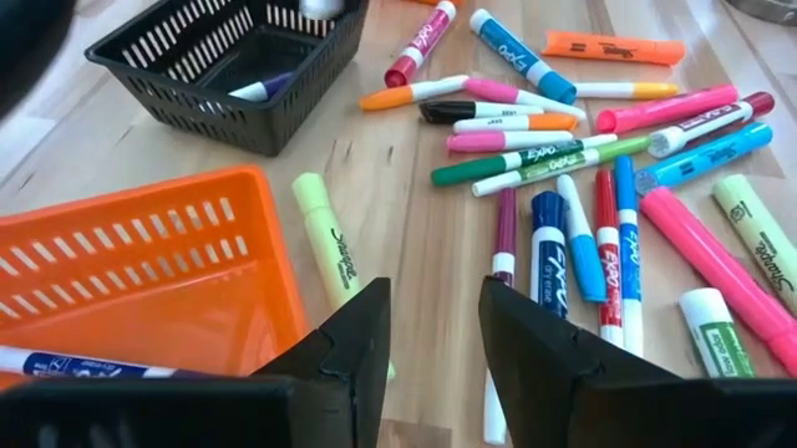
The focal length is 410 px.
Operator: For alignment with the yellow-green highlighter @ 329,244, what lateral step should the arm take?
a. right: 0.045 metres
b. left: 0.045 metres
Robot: b
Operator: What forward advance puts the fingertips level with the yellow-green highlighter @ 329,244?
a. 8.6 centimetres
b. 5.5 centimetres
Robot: a
